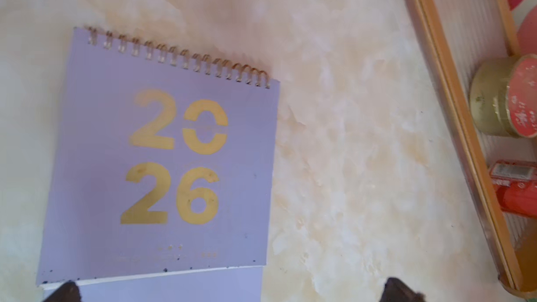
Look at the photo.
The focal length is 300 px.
Question: Straight-line distance, gripper fingertips to the small tin at 511,92?
Answer: 432 millimetres

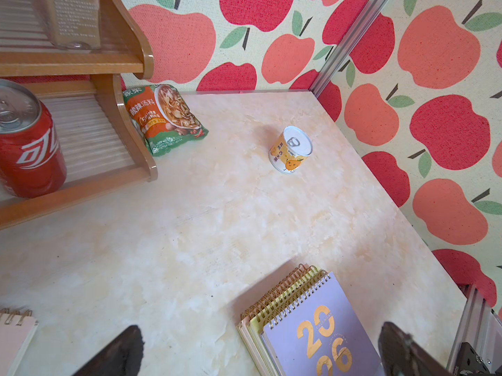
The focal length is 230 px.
Question: Straight-line distance, gripper fingertips to the small can at 289,151?
Answer: 404 millimetres

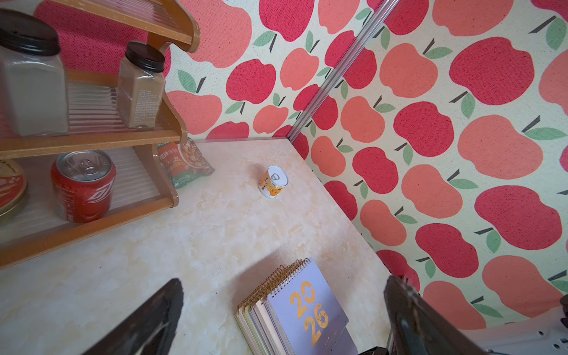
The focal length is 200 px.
Question: Straight-line distance, gripper fingertips to the red can at 83,172?
Answer: 309 millimetres

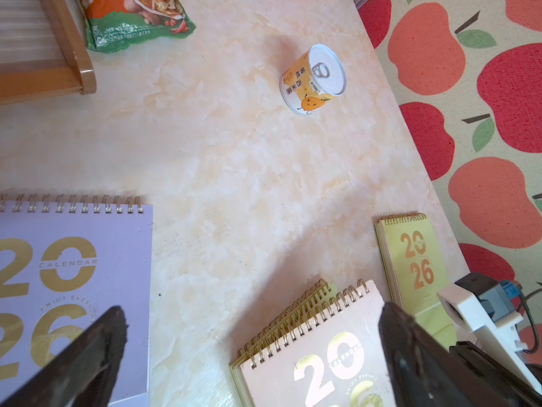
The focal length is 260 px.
Question: Straight-line distance, gripper fingertips to the lilac calendar at 0,276?
Answer: 186 millimetres

